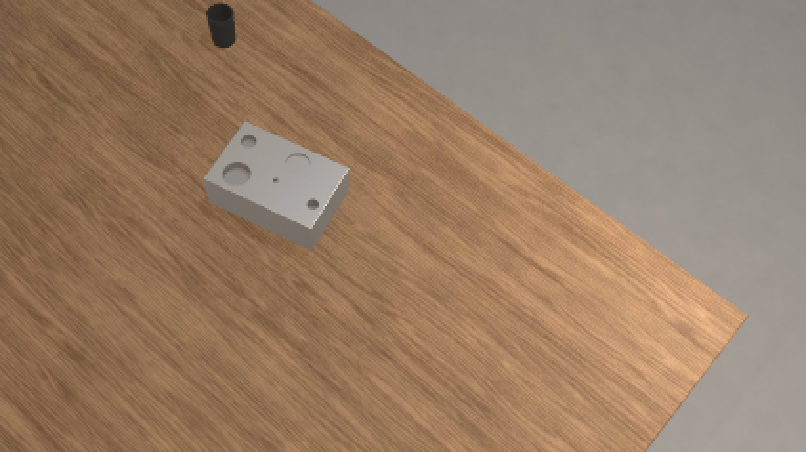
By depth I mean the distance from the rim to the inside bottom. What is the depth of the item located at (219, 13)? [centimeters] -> 4.1
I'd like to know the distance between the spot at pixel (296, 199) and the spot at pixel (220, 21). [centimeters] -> 32.2
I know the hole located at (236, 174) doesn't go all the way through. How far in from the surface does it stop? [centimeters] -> 1.3
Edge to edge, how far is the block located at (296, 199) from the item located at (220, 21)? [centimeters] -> 16.3
